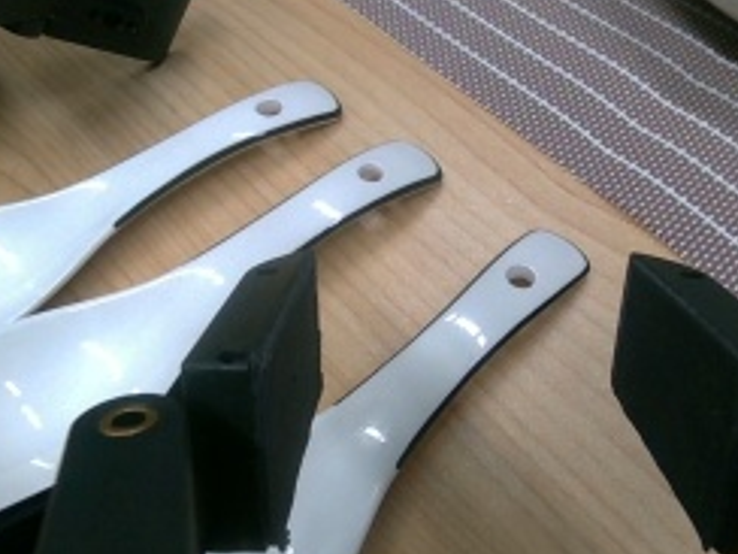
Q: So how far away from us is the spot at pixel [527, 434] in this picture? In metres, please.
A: 0.14 m, roughly.
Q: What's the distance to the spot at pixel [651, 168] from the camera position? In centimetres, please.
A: The camera is 17 cm from the spot at pixel [651, 168].
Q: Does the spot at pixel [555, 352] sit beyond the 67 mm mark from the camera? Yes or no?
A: yes
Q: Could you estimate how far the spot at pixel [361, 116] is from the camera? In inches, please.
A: Depth: 7 in.
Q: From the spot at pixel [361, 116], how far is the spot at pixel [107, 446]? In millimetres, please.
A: Approximately 140 mm.
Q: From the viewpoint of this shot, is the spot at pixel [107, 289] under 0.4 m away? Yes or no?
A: yes
